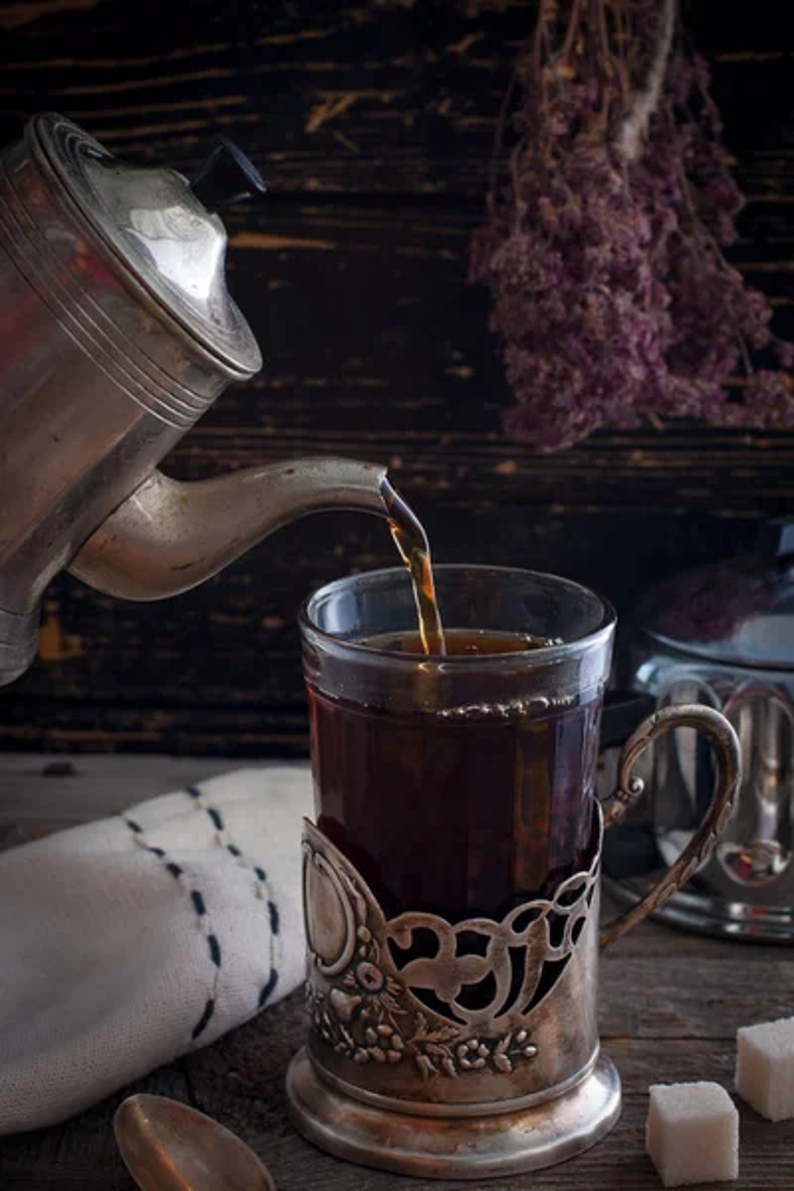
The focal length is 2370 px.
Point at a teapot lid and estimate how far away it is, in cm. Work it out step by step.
Pixel: (163, 231)
Opposite edges: (54, 114), (261, 366)
Apparent size = sqrt((261 - 54)^2 + (366 - 114)^2) = 326 px
Real size ≈ 7.3 cm
Distance = focal length * real size / apparent size = 2370 * 7.3 / 326 = 53.1 cm
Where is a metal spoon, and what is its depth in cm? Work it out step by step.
Pixel: (183, 1150)
Opposite edges: (114, 1122), (274, 1186)
Apparent size = sqrt((274 - 114)^2 + (1186 - 1122)^2) = 172 px
Real size ≈ 3.8 cm
Distance = focal length * real size / apparent size = 2370 * 3.8 / 172 = 52.4 cm
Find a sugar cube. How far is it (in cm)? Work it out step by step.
Pixel: (691, 1134)
Opposite edges: (675, 1084), (709, 1182)
Apparent size = sqrt((709 - 675)^2 + (1182 - 1084)^2) = 104 px
Real size ≈ 2.3 cm
Distance = focal length * real size / apparent size = 2370 * 2.3 / 104 = 52.4 cm
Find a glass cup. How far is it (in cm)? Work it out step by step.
Pixel: (461, 870)
Opposite edges: (449, 1174), (479, 566)
Apparent size = sqrt((479 - 449)^2 + (1174 - 566)^2) = 609 px
Real size ≈ 13.8 cm
Distance = focal length * real size / apparent size = 2370 * 13.8 / 609 = 53.7 cm
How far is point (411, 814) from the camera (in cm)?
52.9
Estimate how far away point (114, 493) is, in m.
0.55
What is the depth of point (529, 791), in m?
0.53
